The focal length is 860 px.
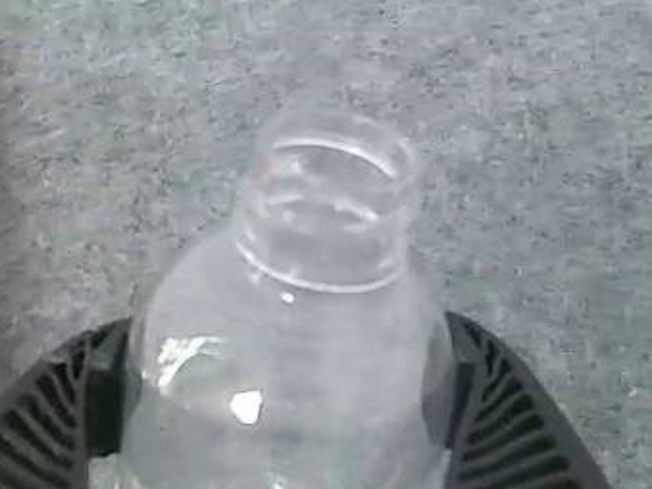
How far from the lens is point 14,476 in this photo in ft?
0.320

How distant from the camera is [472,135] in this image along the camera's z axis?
0.983 ft

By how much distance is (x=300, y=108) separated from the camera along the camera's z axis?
0.313m

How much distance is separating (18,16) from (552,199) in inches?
8.95

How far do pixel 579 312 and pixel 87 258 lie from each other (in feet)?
0.527

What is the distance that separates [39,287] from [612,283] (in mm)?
185

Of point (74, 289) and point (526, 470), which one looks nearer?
point (526, 470)

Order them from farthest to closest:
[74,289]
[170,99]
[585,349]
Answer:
[170,99]
[74,289]
[585,349]

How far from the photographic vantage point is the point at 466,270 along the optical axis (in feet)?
0.907

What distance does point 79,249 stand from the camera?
0.295 meters

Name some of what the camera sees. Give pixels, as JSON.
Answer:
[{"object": "uncapped bottle", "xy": [316, 212]}]

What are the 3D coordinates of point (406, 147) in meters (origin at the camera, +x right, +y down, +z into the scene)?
(0.028, -0.033, 0.297)

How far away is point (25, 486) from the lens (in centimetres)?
9.6

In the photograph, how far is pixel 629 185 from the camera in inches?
11.20

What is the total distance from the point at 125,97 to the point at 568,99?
0.162 metres

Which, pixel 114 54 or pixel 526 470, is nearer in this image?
pixel 526 470

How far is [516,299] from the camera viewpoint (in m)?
0.270

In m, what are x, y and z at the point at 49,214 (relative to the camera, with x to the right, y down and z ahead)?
(-0.098, -0.011, 0.304)
